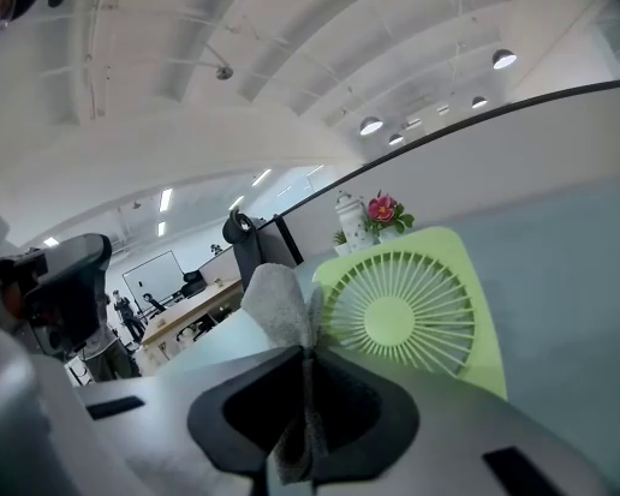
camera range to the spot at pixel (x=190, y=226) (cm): 502
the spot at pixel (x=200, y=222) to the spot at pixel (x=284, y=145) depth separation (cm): 179
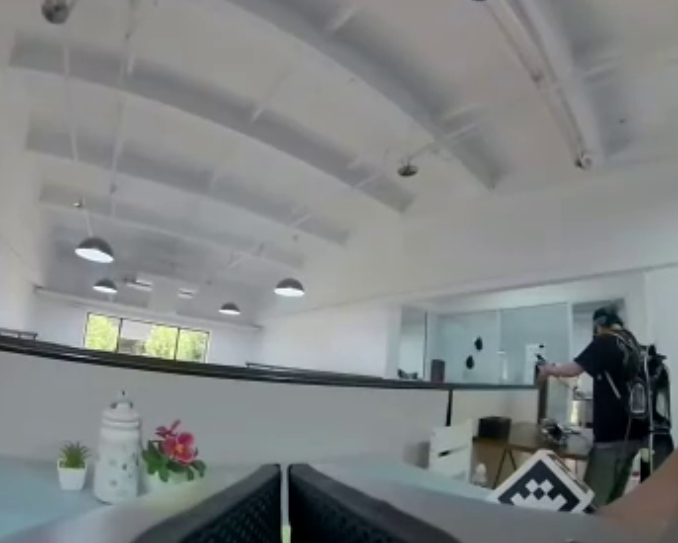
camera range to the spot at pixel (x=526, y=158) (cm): 336
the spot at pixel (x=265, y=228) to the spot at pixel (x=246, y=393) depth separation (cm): 436
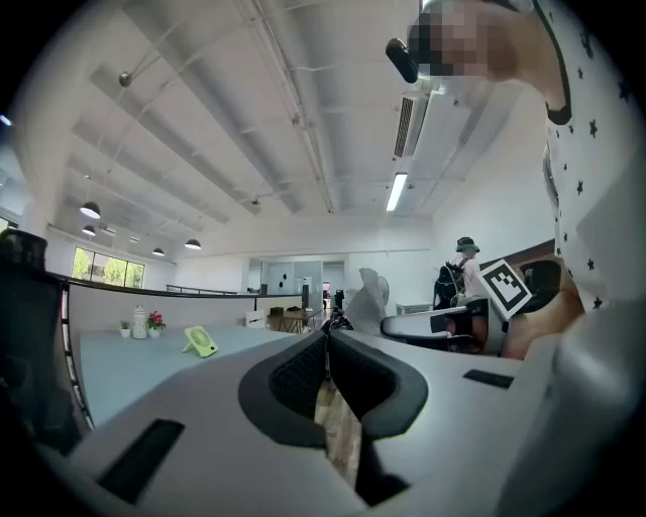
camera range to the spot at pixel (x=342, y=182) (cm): 297
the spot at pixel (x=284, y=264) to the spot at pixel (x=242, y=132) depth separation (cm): 425
